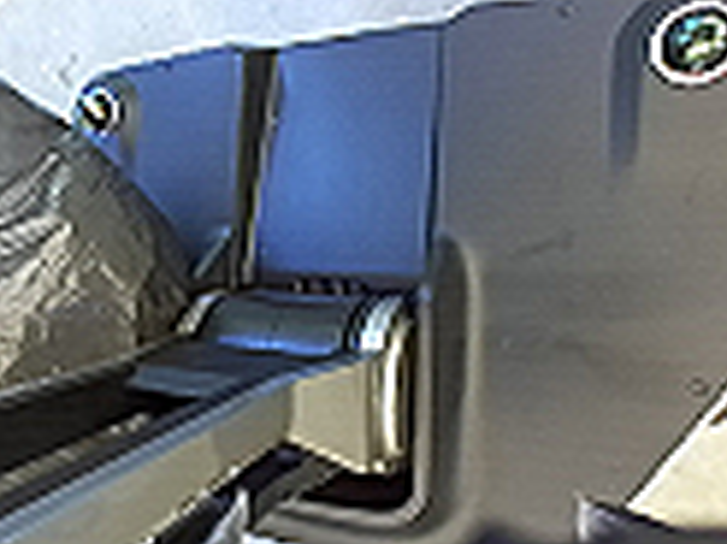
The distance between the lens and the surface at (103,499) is 6.6 inches.
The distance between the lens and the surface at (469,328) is 15.7 inches.
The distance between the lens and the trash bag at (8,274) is 12.0 inches.
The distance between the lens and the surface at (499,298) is 15.6 inches.
